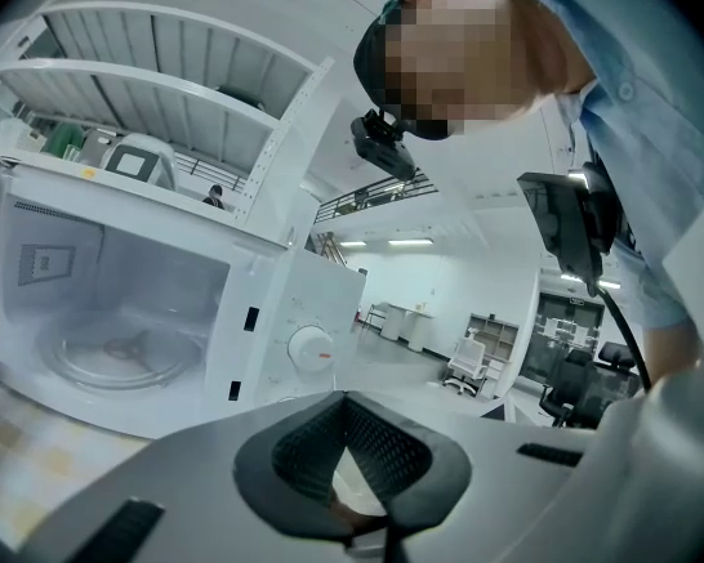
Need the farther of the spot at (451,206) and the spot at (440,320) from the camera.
the spot at (440,320)
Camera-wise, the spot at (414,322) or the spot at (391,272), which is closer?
the spot at (414,322)
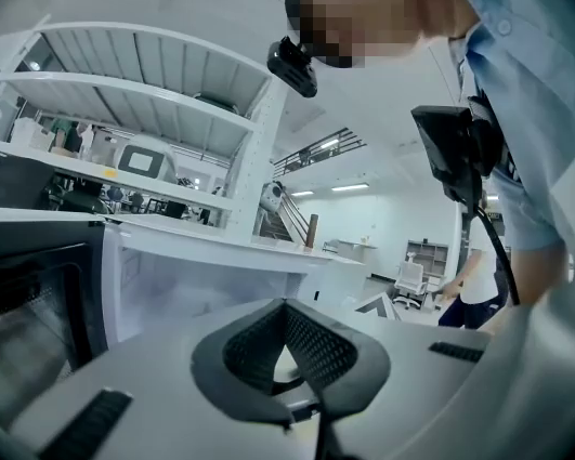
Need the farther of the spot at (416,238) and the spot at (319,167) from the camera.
the spot at (319,167)
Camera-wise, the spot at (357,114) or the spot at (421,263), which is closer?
the spot at (357,114)
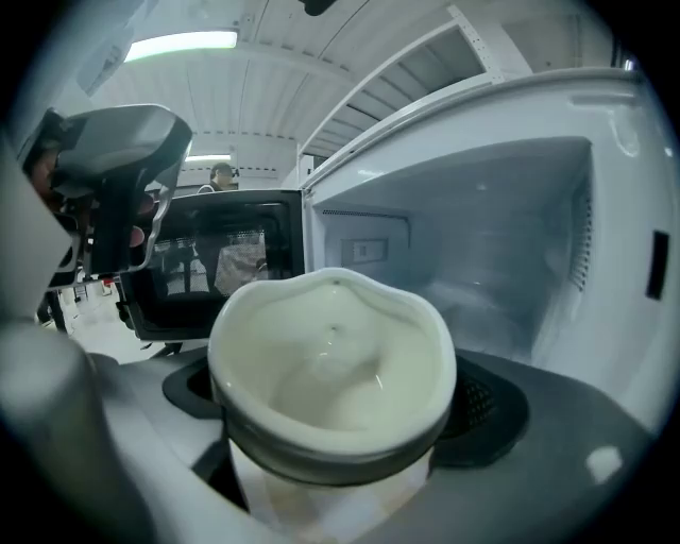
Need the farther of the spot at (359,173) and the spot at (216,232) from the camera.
the spot at (216,232)
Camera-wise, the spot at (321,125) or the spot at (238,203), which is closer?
the spot at (238,203)
